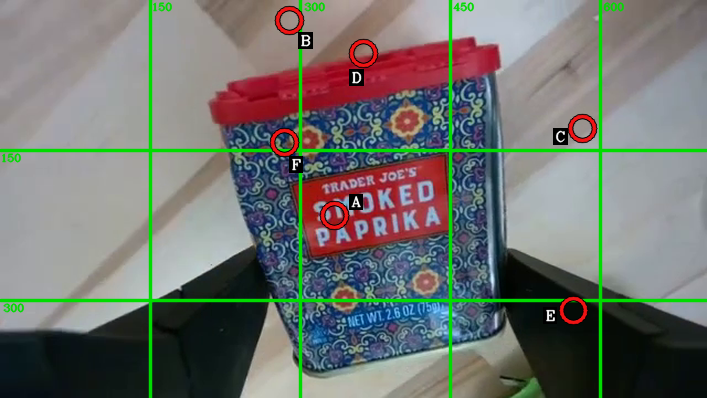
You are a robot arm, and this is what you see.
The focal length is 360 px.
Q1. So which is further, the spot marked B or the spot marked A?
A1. spot marked B

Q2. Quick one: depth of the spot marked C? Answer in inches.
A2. 5.1

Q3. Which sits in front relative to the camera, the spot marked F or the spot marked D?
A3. spot marked F

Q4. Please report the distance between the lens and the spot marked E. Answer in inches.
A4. 2.9

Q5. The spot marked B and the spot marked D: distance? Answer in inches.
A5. 1.0

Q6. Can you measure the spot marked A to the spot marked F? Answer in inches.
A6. 0.8

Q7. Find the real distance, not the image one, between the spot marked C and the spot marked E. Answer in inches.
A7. 3.2

